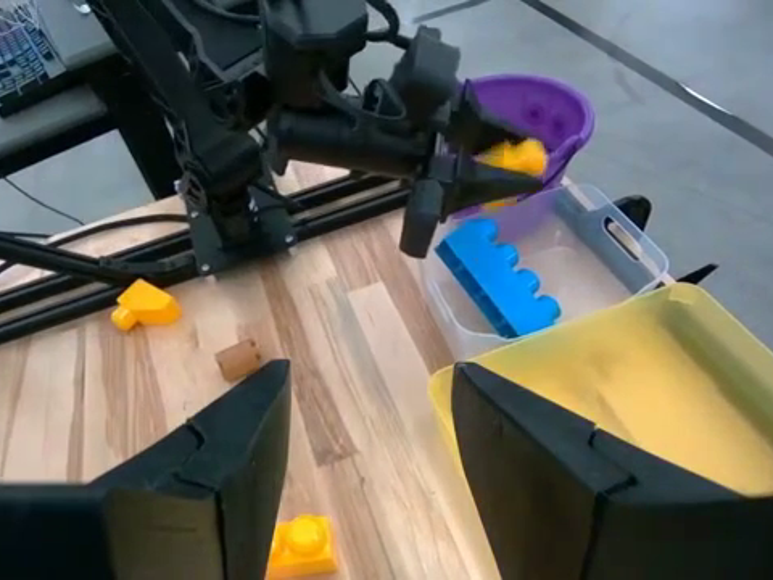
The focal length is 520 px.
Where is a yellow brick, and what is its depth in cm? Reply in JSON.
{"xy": [514, 157], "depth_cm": 41.1}
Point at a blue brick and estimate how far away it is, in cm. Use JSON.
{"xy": [498, 281], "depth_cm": 50.8}
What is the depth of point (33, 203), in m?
2.139
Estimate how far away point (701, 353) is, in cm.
46.2
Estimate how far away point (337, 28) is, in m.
0.329
